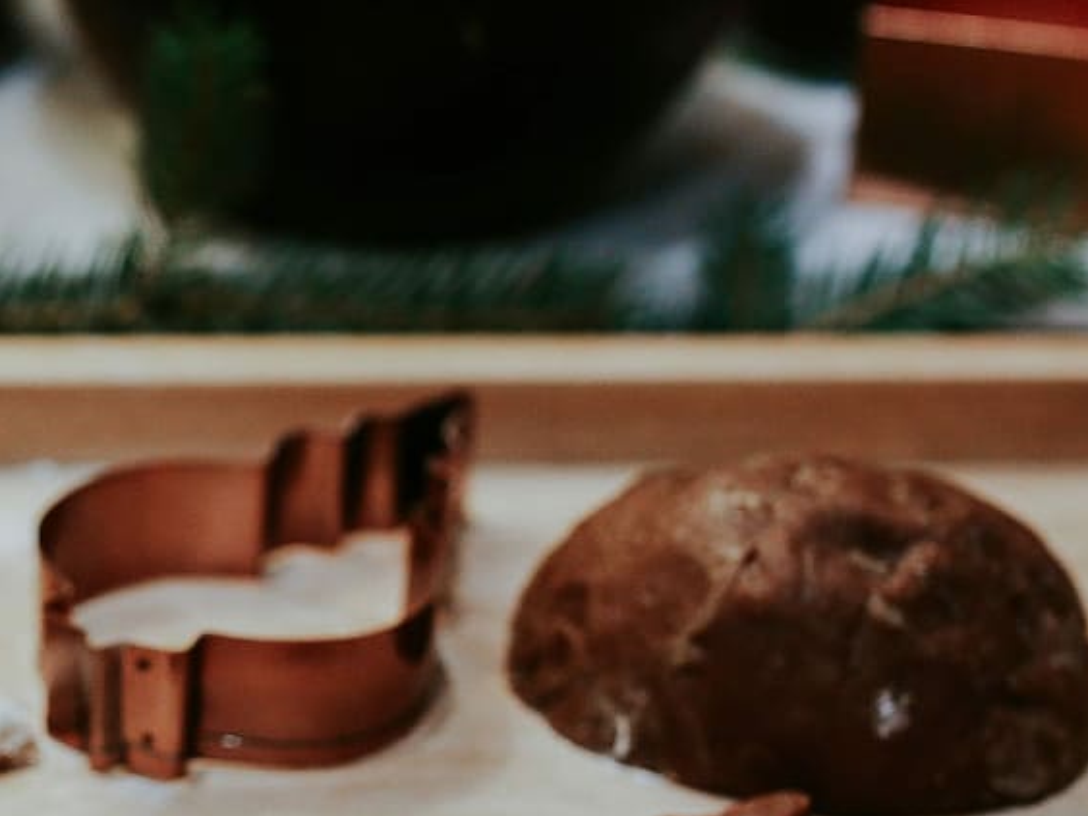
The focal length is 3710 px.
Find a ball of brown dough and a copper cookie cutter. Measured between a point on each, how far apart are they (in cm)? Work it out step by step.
Ball of brown dough: pixel (814, 641), depth ≈ 63.3 cm
Copper cookie cutter: pixel (240, 542), depth ≈ 70.3 cm
Offset across the image ≈ 10.1 cm
Depth offset = 70.3 - 63.3 = 7.0 cm
Distance = √(offset across the image² + depth offset²) = √(10.1² + 7.0²) = 12.3 cm
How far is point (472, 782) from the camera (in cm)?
65.0
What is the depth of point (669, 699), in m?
0.64
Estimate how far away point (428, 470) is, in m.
0.69
